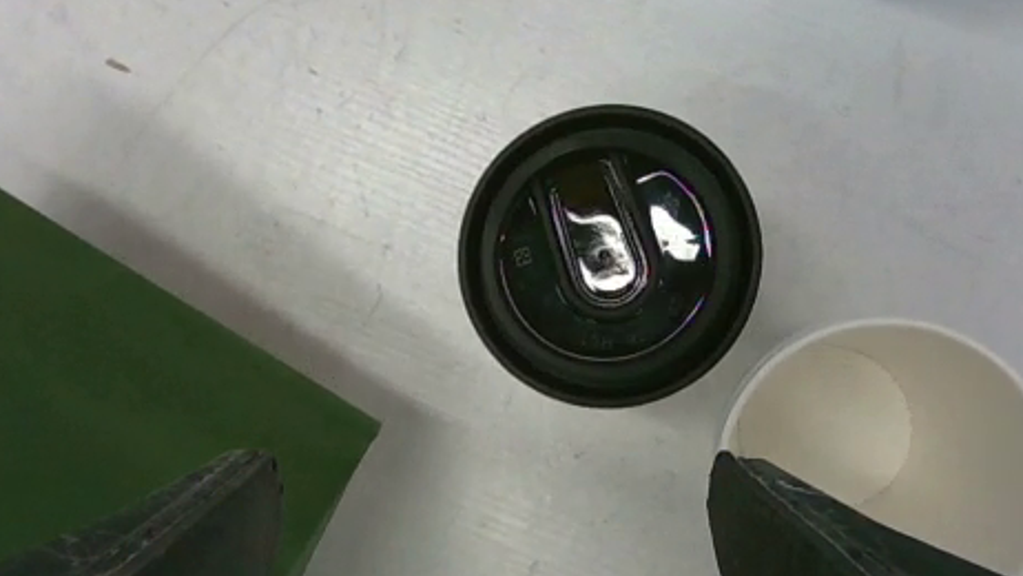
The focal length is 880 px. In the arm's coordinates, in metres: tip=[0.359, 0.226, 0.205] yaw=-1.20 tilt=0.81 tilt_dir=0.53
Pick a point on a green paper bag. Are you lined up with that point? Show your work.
Green paper bag: at (1, 388)
Spot straight below the gripper: (539, 365)
Gap right in the picture ~ -0.152 m
Gap up in the picture ~ -0.007 m
Picture right, in the arm's axes = (cos(yaw), sin(yaw)) = (cos(-1.20), sin(-1.20)) = (0.362, -0.932)
Picture up, in the arm's axes = (-sin(yaw), cos(yaw)) = (0.932, 0.362)
Move = gap right * picture right + gap up * picture up = -0.152 * (0.362, -0.932) + (-0.007) * (0.932, 0.362) = (-0.062, 0.139) m
New position = tip + move = (0.359, 0.226) + (-0.062, 0.139) = (0.297, 0.365) m
Distance to move = sqrt((-0.062)**2 + 0.139**2) = 0.152 m
Lined up (within 0.02 m)? 0.152 >= 0.02, so no
